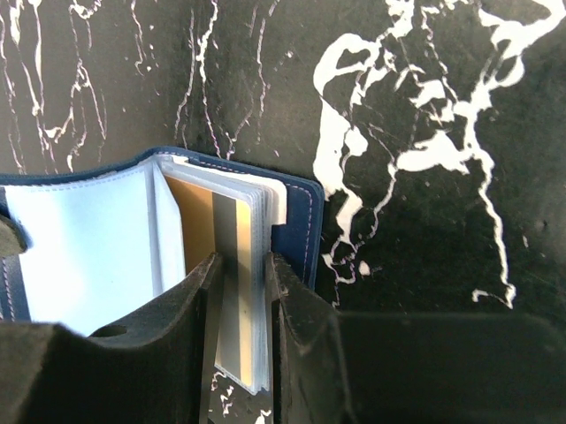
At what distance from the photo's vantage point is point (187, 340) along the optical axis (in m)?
0.09

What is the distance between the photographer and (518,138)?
0.10 meters

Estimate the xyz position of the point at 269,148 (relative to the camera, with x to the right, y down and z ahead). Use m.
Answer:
(-0.005, -0.023, 0.141)

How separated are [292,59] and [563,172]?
82 millimetres

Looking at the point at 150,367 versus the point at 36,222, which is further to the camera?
the point at 36,222

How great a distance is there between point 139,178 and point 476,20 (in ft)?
0.38

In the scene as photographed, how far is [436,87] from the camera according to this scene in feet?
0.34

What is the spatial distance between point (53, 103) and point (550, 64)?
0.786 feet

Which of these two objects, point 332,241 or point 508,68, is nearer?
point 508,68

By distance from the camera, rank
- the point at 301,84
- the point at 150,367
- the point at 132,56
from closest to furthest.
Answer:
the point at 150,367 < the point at 301,84 < the point at 132,56

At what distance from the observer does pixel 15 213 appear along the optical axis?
0.422ft

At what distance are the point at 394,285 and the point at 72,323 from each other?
12.6cm

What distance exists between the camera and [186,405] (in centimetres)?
8.7

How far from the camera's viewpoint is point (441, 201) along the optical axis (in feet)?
0.37

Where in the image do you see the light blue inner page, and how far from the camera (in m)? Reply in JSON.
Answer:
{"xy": [81, 247], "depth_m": 0.138}

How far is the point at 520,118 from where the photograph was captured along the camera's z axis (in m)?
0.10

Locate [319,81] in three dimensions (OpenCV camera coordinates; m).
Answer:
(0.011, -0.041, 0.123)

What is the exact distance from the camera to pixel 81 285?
0.14m
